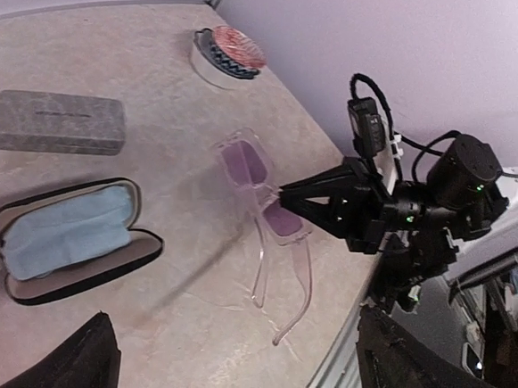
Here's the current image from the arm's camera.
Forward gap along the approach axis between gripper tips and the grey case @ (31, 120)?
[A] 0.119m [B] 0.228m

B

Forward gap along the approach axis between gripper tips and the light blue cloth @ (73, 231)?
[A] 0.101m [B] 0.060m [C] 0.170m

C

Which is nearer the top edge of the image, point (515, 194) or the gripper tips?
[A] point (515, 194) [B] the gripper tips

A

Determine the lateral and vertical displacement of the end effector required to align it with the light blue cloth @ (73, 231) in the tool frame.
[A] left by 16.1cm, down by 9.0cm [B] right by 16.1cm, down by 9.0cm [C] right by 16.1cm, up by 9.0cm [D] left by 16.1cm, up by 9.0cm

A

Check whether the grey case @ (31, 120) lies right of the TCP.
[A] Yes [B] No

B

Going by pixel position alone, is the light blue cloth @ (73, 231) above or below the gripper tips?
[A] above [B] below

A

